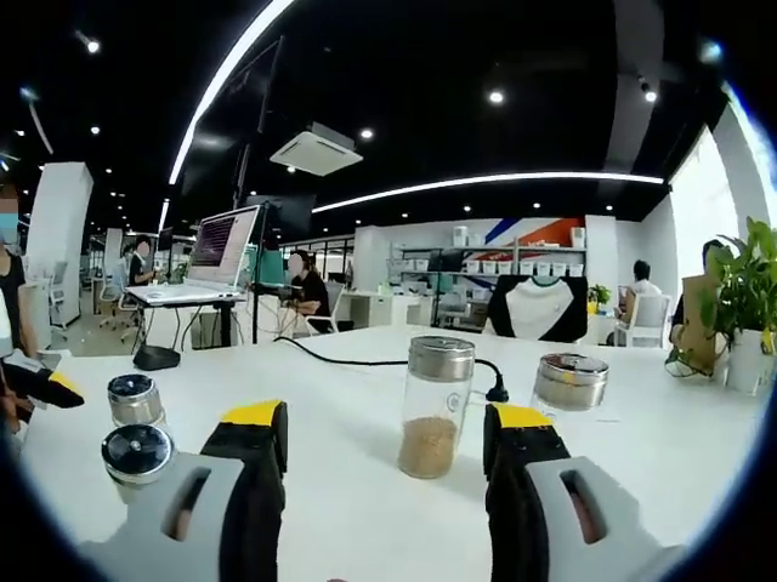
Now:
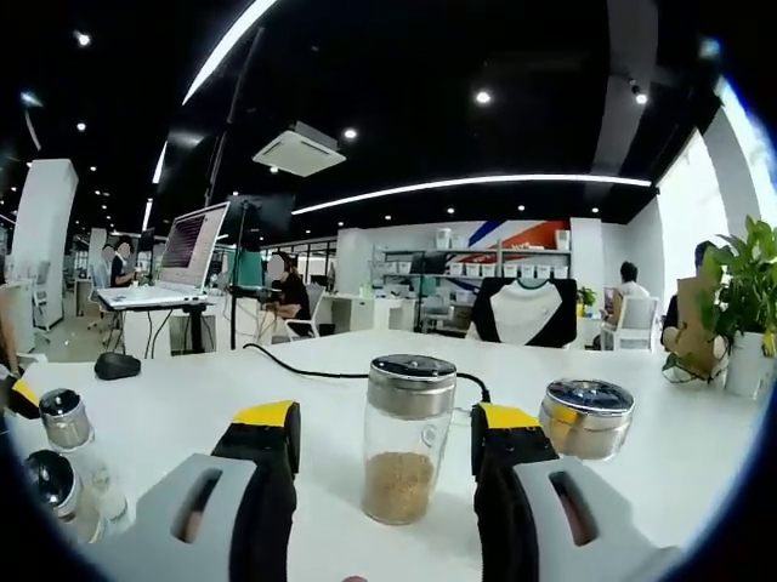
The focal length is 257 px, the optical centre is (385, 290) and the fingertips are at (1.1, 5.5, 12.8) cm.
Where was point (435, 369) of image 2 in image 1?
[458, 344]
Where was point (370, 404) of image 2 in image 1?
[409, 371]
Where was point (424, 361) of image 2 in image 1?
[448, 341]
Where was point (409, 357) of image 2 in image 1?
[435, 338]
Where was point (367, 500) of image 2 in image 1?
[403, 457]
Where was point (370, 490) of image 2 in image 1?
[406, 449]
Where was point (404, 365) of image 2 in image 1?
[433, 342]
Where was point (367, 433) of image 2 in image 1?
[405, 400]
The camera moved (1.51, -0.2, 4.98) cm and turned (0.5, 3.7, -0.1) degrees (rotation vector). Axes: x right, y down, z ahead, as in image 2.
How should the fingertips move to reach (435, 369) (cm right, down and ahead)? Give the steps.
In image 1: (458, 344)
Lens distortion: small
With the camera's turn undone = (458, 344) rotated by (-0.5, -3.7, 0.1) degrees = (440, 346)
Parallax in y = 346 - 369 = -23 px
Pixels from centre = 346 - 290 = 56 px
Depth = (focal length × move down - pixels from centre × move ahead) / parallax = (257 × (-0.2) - 56 × 4.98) / (-23) = (-51.4 - 278.88) / (-23) = -330.28 / (-23) = 14.4 cm
Right of the camera ≈ 2.9 cm
Down from the camera ≈ 4.6 cm
From the fingertips = (right, down, depth) - fingertips = (2.9, 4.6, 14.4) - (1.1, 5.5, 12.8) = (1.8, -0.9, 1.6) cm
Between the fingers? no
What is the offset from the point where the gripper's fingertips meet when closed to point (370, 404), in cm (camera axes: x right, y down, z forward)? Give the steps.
In image 1: (409, 371)
Lens distortion: too large to triangulate
Estimated depth ≈ 14.0 cm
Right of the camera ≈ -0.9 cm
Down from the camera ≈ 6.7 cm
From the fingertips = (right, down, depth) - fingertips = (-0.9, 6.7, 14.0) - (1.1, 5.5, 12.8) = (-2.0, 1.2, 1.2) cm
Between the fingers? maybe
